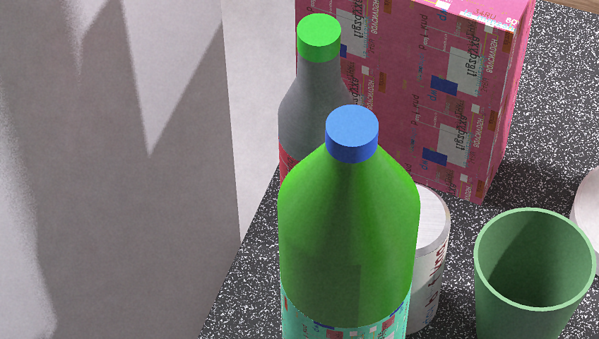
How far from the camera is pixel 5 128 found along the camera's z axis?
0.968m

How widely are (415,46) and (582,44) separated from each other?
0.921ft

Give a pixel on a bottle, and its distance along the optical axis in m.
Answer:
(347, 236), 0.751 m

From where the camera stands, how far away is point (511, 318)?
2.966 feet

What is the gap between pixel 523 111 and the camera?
3.680 feet

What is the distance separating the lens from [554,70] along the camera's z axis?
1149 mm

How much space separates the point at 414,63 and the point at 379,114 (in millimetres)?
79

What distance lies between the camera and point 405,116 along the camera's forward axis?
3.333 ft

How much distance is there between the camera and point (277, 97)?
1.947m

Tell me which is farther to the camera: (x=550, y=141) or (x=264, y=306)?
(x=550, y=141)

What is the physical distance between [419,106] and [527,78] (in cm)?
18.5

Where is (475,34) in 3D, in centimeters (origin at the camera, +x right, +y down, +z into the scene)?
(12.5, -9.5, 90.8)

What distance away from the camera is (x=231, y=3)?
206.2 centimetres

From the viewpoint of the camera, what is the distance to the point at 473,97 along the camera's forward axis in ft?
3.156

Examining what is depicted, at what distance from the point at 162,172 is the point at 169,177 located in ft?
0.095

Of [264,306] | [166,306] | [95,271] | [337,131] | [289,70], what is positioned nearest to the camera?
[337,131]

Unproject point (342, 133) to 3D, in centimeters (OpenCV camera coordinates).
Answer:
(2.4, -2.0, 71.8)

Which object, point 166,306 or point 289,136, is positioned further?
point 166,306
